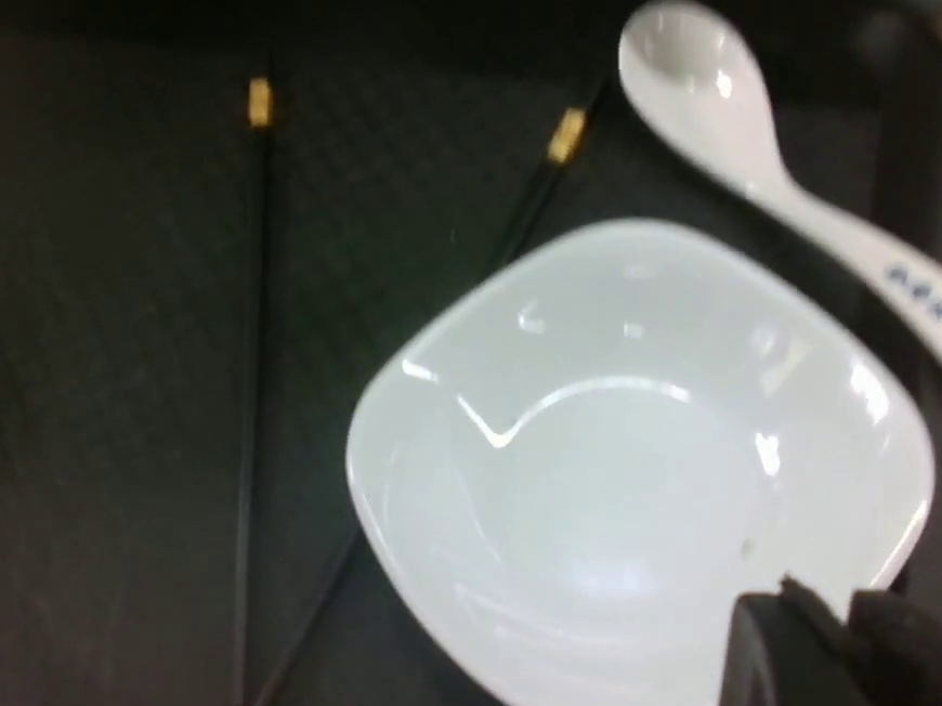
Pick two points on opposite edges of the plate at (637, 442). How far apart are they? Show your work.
Real size ≈ 12.5 cm
Edge pixels: (432, 636), (830, 316)
Apparent size = √((830 - 432)² + (636 - 316)²) = 511 px
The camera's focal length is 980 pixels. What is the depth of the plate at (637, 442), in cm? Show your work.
Depth = focal length × real size / apparent size = 980 × 12.5 / 511 = 24.0 cm
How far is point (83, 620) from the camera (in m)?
0.270
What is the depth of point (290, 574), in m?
0.267
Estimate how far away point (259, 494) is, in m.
0.279
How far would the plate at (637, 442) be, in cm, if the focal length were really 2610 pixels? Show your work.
Depth = focal length × real size / apparent size = 2610 × 12.5 / 511 = 63.8 cm
